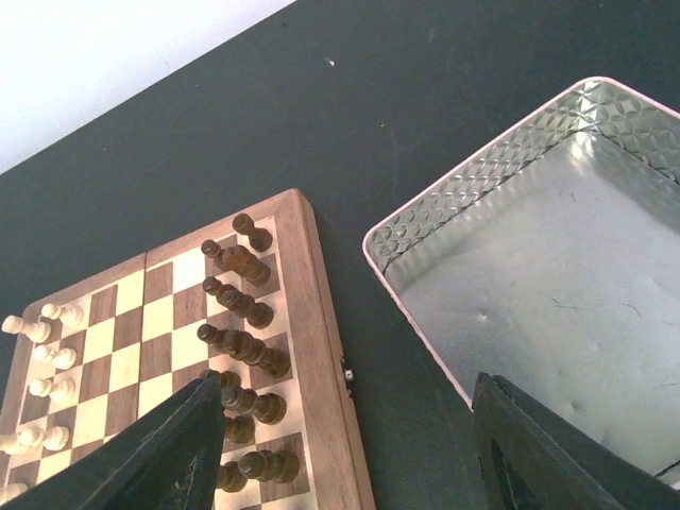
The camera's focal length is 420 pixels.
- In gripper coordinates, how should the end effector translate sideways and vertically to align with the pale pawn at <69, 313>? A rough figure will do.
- Left: 22 centimetres; down: 12 centimetres.
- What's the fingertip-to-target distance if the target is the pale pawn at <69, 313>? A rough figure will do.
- 33 centimetres.
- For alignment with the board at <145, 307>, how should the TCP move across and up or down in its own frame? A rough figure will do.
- Left: 15 centimetres; down: 10 centimetres.
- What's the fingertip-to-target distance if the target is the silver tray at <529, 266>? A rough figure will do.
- 19 centimetres.
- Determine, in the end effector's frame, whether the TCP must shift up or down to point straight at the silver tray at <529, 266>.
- Down.
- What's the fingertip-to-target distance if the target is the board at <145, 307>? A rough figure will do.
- 27 centimetres.
